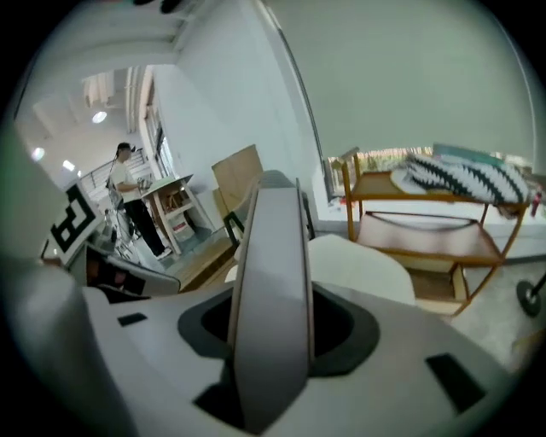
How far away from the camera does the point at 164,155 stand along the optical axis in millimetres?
2901

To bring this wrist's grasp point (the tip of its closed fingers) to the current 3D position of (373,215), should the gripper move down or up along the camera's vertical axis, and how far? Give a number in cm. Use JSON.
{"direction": "up", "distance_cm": 7.1}

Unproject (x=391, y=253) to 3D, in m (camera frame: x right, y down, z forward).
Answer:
(0.423, 0.129, 0.375)

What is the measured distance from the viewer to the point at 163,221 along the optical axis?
1.14 m

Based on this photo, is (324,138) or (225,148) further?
(225,148)

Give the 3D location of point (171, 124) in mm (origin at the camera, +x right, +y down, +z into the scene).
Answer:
(-1702, -1528, 1441)

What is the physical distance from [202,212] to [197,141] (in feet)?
2.78

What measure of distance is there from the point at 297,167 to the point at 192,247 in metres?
1.44

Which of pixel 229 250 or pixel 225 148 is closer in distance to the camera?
pixel 225 148

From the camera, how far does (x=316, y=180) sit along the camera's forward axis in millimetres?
803

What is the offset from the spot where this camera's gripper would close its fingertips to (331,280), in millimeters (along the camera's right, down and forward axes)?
(203, 168, 311)

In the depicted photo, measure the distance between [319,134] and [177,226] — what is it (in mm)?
2018

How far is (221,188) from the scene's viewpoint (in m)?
1.26

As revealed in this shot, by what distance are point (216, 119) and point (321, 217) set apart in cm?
122.3

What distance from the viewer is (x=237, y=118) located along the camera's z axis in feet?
2.66

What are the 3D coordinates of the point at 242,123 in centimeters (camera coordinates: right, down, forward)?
(-25.3, -71.1, 81.2)

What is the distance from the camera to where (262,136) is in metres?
0.79

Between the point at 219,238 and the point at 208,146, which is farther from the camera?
the point at 219,238

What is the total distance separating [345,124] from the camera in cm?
61.7

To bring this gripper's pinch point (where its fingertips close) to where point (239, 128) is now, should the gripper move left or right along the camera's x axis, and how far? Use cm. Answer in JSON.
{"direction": "left", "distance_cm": 28.0}

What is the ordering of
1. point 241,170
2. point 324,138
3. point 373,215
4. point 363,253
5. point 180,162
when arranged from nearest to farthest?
point 363,253 < point 373,215 < point 324,138 < point 241,170 < point 180,162

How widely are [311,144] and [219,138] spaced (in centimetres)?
83.8

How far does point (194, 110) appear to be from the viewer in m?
1.02

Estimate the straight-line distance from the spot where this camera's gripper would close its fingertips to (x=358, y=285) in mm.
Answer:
404

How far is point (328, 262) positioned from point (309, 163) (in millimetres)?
567

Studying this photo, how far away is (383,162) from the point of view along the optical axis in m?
0.67

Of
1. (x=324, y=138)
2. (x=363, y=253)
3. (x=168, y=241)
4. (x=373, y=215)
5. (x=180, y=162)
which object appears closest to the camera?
(x=363, y=253)
